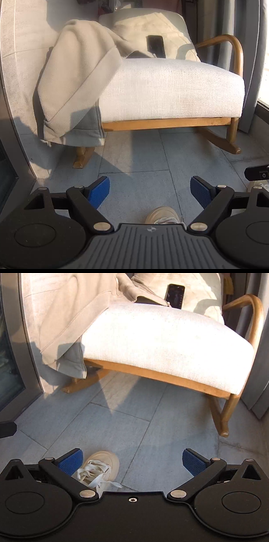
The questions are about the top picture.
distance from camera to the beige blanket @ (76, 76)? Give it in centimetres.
From the lens, the beige blanket @ (76, 76) is about 42.8 cm away.
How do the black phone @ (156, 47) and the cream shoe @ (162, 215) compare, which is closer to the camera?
Of the black phone @ (156, 47) and the cream shoe @ (162, 215), the one in front from the camera's view is the cream shoe.
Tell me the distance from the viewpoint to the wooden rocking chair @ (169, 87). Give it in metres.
Looking through the camera, the wooden rocking chair @ (169, 87) is about 0.458 m away.
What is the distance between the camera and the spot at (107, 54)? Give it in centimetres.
The spot at (107, 54) is at a depth of 43.8 cm.
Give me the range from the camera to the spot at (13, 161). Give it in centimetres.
Looking through the camera, the spot at (13, 161) is about 49.1 cm away.
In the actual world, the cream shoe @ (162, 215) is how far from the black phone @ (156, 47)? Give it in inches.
In the real scene, the cream shoe @ (162, 215) and the black phone @ (156, 47) are separated by 27.5 in, point to point.
